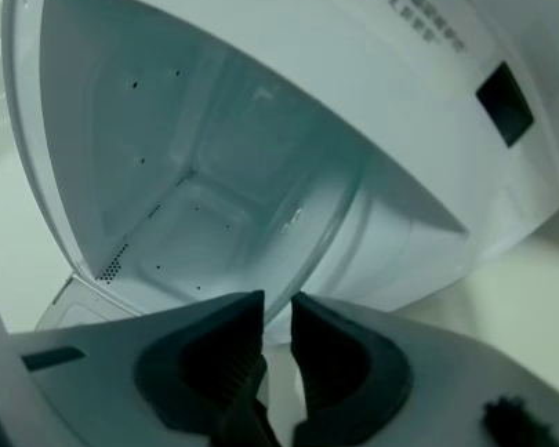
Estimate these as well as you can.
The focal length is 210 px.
The surface at [300, 304] has a depth from the camera of 9.7 centimetres.
Depth-wise, of the surface at [126, 243] and the surface at [221, 131], the nearer is the surface at [126, 243].
The surface at [253, 266] has a depth from the camera of 31.5 centimetres.
The distance from the camera to the surface at [246, 279] is 30.9 centimetres.
The distance from the camera to the surface at [151, 217] is 28.4 centimetres.
The vector from the surface at [326, 124] to the surface at [126, 243] has a length of 33.0 centimetres.
A straight line from the surface at [253, 266] to the surface at [246, 279] would be 2.1 centimetres long.
